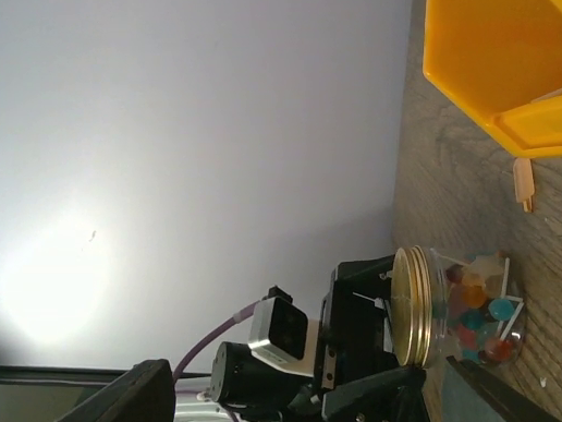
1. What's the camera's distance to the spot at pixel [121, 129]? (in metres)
Seen from the camera, the spot at pixel [121, 129] lies at a depth of 0.748 metres.
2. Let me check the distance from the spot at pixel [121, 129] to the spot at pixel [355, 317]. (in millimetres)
The real-world distance between the spot at pixel [121, 129] and the spot at pixel [355, 317] is approximately 560 millimetres.
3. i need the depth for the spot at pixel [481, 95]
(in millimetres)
The spot at pixel [481, 95] lies at roughly 198 millimetres from the camera.
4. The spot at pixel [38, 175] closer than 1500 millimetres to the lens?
Yes.
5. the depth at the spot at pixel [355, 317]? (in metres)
The range from the camera to the spot at pixel [355, 317] is 0.371 metres.
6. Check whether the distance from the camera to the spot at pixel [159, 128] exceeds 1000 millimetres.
No.
